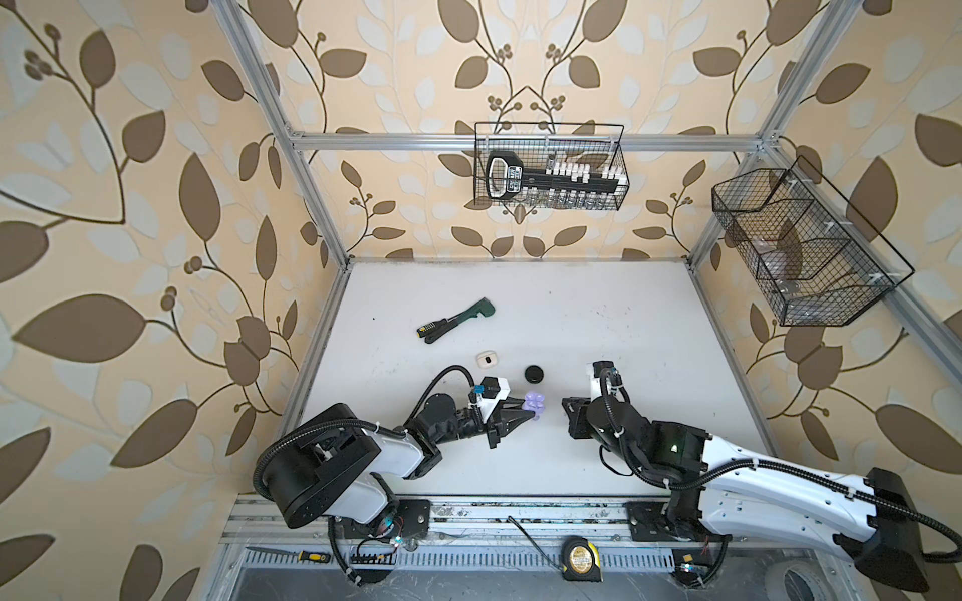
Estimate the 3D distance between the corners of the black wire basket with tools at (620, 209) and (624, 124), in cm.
19.9
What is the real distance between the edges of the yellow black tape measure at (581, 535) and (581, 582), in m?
0.074
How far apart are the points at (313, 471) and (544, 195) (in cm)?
71.1
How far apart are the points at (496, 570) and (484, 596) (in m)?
0.044
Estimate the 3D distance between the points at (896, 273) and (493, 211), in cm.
87.7
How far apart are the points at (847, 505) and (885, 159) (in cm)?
60.5
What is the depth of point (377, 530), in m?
0.657
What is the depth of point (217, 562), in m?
0.715
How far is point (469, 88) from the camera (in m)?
0.849
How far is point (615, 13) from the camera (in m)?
0.747
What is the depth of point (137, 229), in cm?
56.3
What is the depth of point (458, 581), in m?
0.691
